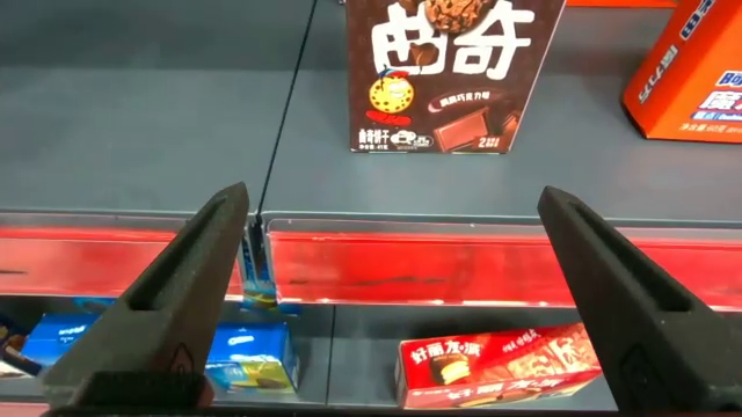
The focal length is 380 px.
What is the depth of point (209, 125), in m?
0.235
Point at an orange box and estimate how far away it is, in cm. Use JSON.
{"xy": [690, 70], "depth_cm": 20.0}
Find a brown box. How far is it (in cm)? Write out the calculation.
Pixel: (451, 70)
Edges: (349, 77), (537, 77)
Span in pixels = 537 - 349 = 188 px
Physical span ≈ 9.2 cm
Distance = focal length × physical span / span in pixels = 380 × 9.2 / 188 = 18.6 cm
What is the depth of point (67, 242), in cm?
19.6
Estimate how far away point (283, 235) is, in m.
0.196
